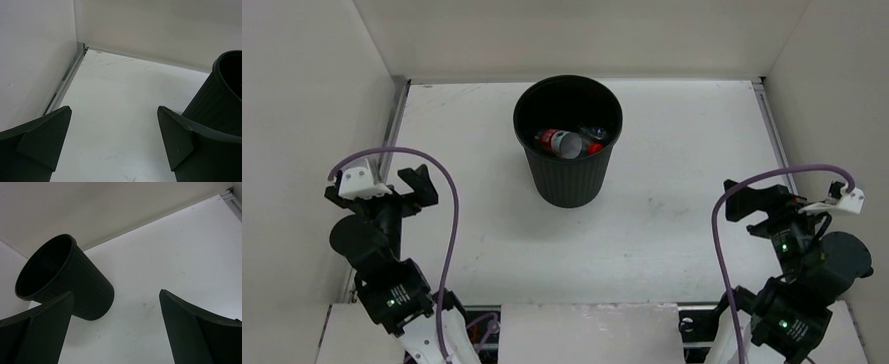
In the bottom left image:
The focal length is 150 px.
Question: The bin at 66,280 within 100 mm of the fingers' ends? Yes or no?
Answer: No.

